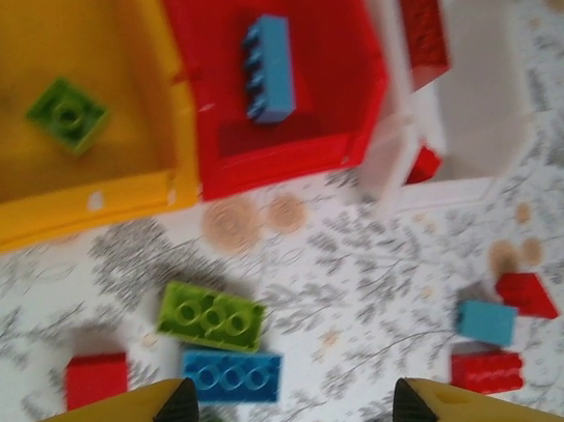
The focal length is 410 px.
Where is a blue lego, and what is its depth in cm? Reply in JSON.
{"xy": [268, 64], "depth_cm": 26.2}
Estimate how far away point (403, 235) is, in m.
0.34
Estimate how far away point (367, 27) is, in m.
0.24
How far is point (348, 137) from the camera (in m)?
0.27
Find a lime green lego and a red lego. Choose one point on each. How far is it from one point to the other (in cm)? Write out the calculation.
Lime green lego: pixel (64, 113), depth ~ 22.5 cm
Red lego: pixel (95, 377), depth ~ 21.4 cm
Difference in the image plane ~ 14.7 cm
Depth difference = 22.5 - 21.4 = 1.1 cm
Distance = sqrt(difference in the image plane**2 + depth difference**2) = sqrt(14.7**2 + 1.1**2) = 14.7 cm
